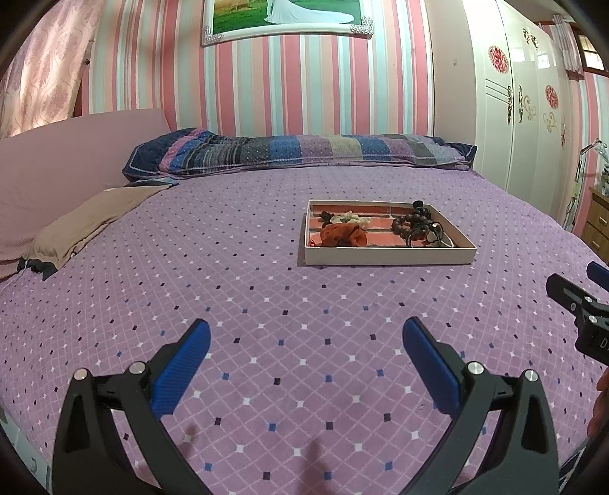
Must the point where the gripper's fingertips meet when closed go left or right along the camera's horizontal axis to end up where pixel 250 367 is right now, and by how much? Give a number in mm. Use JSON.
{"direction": "left", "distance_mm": 58}

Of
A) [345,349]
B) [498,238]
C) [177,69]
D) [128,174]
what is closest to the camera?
[345,349]

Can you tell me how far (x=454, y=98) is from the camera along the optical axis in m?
1.201

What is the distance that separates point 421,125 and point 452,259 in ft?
5.867

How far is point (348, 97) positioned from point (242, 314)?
71.74 inches

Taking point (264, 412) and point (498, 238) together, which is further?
point (498, 238)

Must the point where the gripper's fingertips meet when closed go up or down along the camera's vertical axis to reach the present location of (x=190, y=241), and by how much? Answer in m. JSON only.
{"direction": "up", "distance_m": 0.053}

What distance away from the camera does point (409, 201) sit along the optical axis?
0.666m

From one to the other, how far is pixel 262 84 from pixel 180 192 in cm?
119.7

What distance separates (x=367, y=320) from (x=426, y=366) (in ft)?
0.670

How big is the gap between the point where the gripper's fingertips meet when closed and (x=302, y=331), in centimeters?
15.4

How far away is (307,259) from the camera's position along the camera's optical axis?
1.274ft

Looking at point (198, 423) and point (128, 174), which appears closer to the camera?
point (198, 423)

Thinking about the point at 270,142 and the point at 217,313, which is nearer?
the point at 217,313

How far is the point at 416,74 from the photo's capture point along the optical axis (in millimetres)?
1381

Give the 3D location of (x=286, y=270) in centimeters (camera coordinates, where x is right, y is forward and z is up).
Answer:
(-3.0, 38.4, -3.3)

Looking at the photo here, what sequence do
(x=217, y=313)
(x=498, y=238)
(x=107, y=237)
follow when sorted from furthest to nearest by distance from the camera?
(x=107, y=237) → (x=498, y=238) → (x=217, y=313)

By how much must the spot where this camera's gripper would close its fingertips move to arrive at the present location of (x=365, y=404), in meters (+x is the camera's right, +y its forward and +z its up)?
(0.058, 0.052, -0.111)

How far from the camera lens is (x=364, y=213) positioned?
23.02 inches

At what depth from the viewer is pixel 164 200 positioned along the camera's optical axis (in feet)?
2.590

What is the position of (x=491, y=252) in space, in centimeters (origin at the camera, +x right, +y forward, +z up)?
(41.5, 40.2, -0.6)

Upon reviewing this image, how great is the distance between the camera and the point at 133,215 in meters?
0.681

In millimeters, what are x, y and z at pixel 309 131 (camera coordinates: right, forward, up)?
(33, 1676, 922)

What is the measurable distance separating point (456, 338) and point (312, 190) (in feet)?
2.086

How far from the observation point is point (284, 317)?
0.290 m

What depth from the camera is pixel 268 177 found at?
100.1cm

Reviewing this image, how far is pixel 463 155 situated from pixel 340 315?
152.1 centimetres
